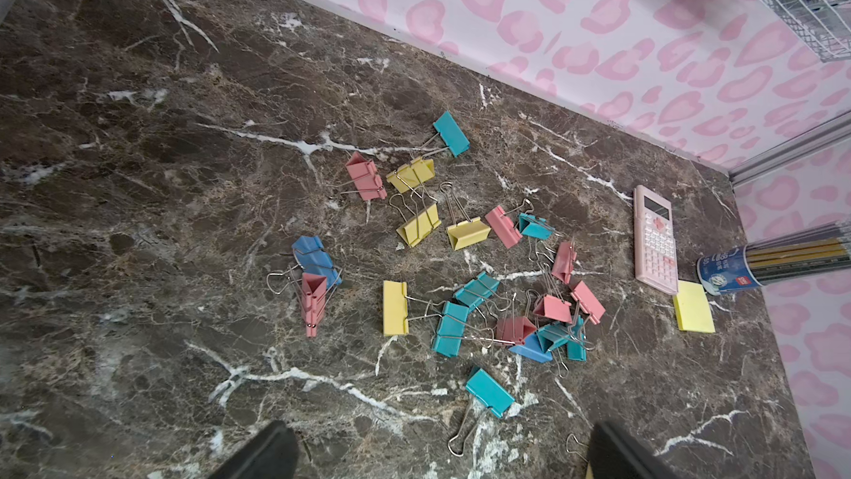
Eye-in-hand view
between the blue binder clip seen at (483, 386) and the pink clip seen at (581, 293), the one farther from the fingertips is the pink clip.
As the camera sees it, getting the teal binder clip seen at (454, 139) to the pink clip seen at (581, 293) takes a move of 16.8 cm to the right, 19.0 cm down and 0.4 cm forward.
